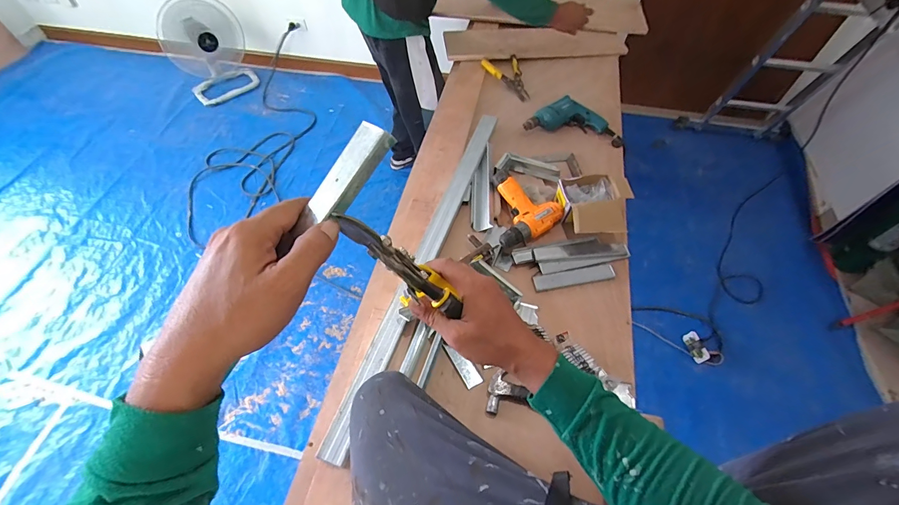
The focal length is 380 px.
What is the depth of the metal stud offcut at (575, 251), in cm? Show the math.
Edges: (533, 253), (627, 248)
Actual size ≈ 23.5 cm
Apparent size = √((627 - 533)² + (253 - 248)²) = 94 px
Distance from the camera = focal length × actual size / apparent size = 380 × 23.5 / 94 = 95.0 cm
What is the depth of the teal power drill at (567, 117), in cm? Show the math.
Edges: (523, 123), (623, 143)
Actual size ≈ 32.3 cm
Apparent size = √((623 - 523)² + (143 - 123)²) = 102 px
Distance from the camera = focal length × actual size / apparent size = 380 × 32.3 / 102 = 120.3 cm
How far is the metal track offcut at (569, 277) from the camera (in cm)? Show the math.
Edges: (534, 284), (614, 271)
Actual size ≈ 19.6 cm
Apparent size = √((614 - 534)² + (284 - 271)²) = 81 px
Distance from the camera = focal length × actual size / apparent size = 380 × 19.6 / 81 = 92.0 cm
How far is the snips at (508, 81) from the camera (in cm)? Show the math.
Edges: (481, 59), (529, 99)
Actual size ≈ 22.2 cm
Apparent size = √((529 - 481)² + (99 - 59)²) = 62 px
Distance from the camera = focal length × actual size / apparent size = 380 × 22.2 / 62 = 136.1 cm
